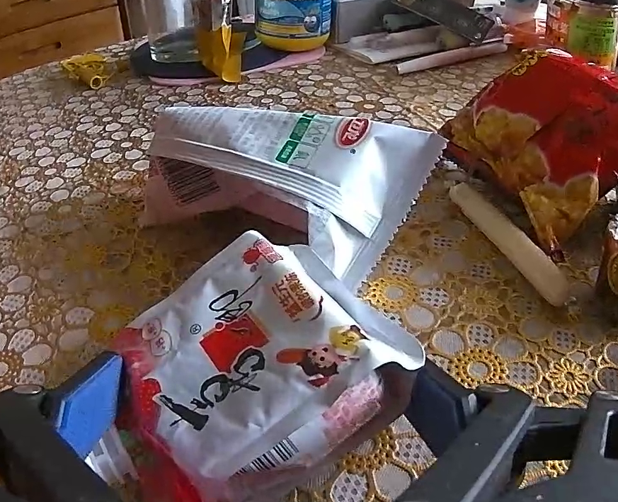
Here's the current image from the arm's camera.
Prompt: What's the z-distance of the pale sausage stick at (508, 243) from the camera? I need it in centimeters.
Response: About 20.2 centimeters.

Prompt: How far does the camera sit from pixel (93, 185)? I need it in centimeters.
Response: Pixel (93, 185) sits about 25.6 centimeters away.

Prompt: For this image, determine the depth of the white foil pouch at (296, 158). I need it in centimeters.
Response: Depth: 18.1 centimeters.

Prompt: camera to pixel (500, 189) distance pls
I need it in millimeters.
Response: Maybe 230 millimeters.

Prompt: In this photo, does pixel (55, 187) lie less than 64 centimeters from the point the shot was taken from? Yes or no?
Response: yes

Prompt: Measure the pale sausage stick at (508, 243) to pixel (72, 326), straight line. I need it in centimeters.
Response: About 17.1 centimeters, straight-line.

